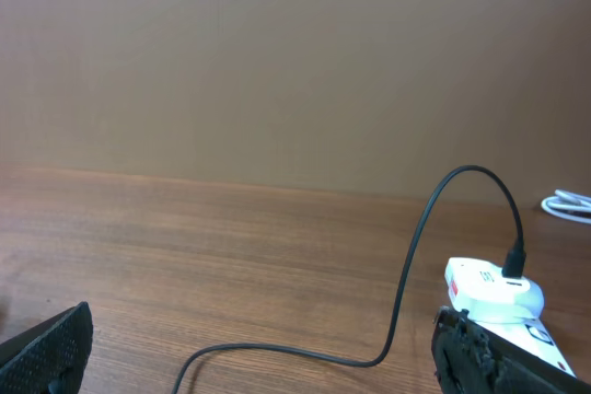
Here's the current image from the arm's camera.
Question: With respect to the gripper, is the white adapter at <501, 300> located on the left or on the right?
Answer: Right for the white adapter at <501, 300>.

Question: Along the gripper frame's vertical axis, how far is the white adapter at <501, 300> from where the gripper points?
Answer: Move the gripper 0.134 metres down.

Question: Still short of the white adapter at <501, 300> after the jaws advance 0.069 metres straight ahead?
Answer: Yes.

